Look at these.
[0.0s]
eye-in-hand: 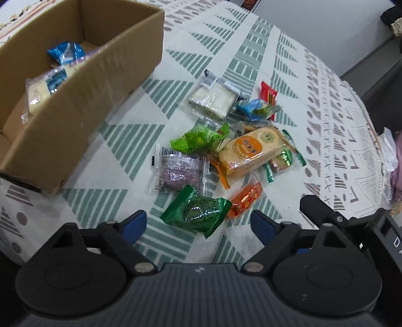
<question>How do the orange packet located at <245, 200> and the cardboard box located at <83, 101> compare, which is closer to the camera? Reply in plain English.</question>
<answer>Closer: the cardboard box</answer>
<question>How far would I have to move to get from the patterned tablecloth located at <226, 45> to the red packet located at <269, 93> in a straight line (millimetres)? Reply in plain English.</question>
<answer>That's roughly 137 millimetres.</answer>
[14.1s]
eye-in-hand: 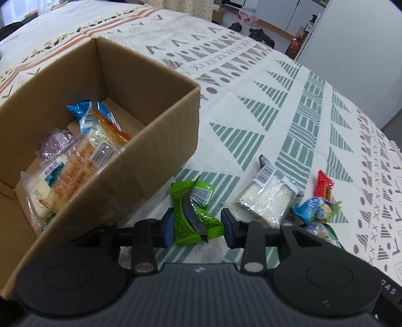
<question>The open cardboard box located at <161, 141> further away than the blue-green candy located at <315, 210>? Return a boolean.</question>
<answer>False</answer>
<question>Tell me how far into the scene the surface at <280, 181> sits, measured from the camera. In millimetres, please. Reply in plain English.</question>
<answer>About 180 millimetres.</answer>
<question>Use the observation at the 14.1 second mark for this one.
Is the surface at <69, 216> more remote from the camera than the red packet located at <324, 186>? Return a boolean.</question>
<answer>False</answer>
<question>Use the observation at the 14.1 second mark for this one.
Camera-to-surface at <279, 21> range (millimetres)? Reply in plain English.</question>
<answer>Around 1673 millimetres.</answer>
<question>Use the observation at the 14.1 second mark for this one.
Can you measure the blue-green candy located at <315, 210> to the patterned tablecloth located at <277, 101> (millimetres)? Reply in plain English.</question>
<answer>Somewhere around 208 millimetres.</answer>
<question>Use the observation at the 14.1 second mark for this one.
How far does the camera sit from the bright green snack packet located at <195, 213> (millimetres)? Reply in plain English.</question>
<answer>The camera is 136 millimetres from the bright green snack packet located at <195, 213>.</answer>
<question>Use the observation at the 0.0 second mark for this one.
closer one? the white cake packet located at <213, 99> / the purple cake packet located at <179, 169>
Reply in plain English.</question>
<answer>The purple cake packet, by the look of it.</answer>
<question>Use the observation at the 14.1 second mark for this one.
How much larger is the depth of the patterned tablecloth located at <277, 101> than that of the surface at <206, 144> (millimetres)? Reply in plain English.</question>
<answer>The patterned tablecloth located at <277, 101> is farther by 79 millimetres.</answer>
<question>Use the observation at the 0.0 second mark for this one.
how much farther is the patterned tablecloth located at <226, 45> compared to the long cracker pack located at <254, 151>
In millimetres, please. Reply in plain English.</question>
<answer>Something like 110 millimetres.</answer>
